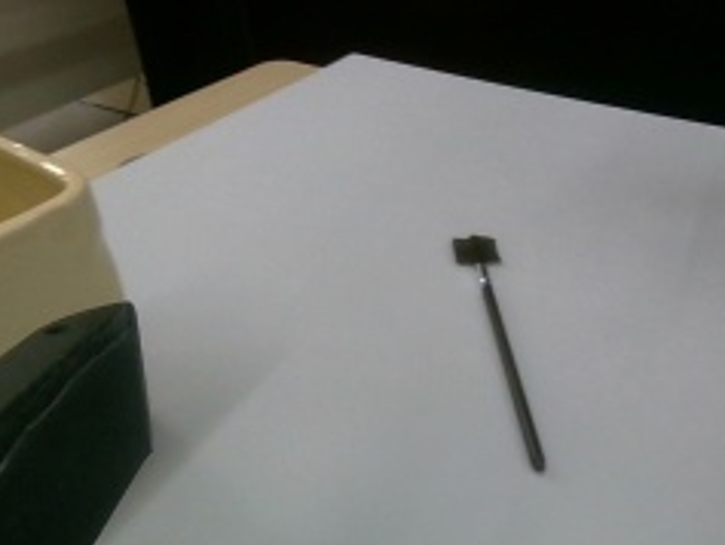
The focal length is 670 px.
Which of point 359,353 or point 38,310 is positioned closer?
point 38,310

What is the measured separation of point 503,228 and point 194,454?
222 mm

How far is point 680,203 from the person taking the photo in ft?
1.353

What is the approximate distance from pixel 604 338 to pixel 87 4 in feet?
5.575

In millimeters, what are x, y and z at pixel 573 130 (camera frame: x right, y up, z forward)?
(163, 110, 507)

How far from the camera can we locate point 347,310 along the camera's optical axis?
13.16 inches

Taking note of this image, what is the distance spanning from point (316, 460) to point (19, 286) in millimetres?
123

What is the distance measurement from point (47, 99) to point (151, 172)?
1380 mm

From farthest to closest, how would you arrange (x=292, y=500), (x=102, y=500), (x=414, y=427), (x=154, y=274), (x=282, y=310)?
1. (x=154, y=274)
2. (x=282, y=310)
3. (x=414, y=427)
4. (x=292, y=500)
5. (x=102, y=500)

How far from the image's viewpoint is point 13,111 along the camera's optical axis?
1.576m

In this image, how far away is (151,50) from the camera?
139.8 cm

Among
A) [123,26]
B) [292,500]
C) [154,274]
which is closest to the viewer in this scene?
[292,500]

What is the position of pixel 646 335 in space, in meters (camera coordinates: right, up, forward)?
(0.138, -0.030, 0.314)

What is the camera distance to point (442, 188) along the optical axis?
43.4 centimetres

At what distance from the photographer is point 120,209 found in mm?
417

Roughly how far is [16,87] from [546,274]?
5.123 ft

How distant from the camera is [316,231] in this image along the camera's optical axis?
15.56 inches

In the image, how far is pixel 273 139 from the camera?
501 mm

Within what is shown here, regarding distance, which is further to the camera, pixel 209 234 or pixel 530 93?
pixel 530 93

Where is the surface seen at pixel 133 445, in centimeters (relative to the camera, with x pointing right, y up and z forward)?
(-2.8, -2.1, 8.1)

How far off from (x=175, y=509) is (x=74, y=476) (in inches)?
7.41

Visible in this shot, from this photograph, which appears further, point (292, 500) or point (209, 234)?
point (209, 234)

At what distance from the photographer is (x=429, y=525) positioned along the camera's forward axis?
235mm
